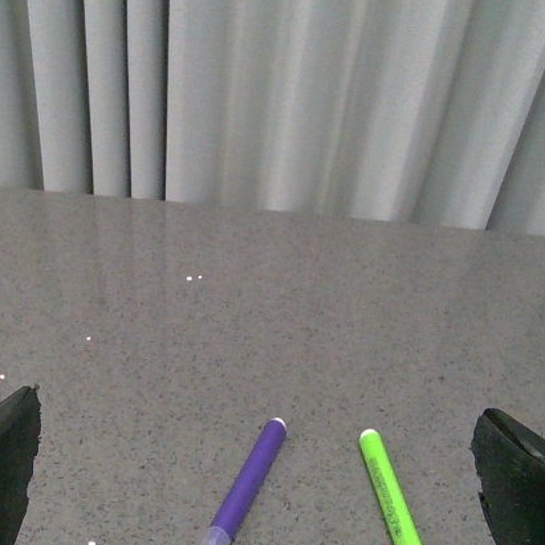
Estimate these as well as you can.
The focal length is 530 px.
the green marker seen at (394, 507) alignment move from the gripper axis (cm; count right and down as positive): [10.7, 20.4]
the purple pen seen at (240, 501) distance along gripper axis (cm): 13.8
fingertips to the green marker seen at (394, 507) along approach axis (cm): 13.7
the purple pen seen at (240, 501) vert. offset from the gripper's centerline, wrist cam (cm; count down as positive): 19.9
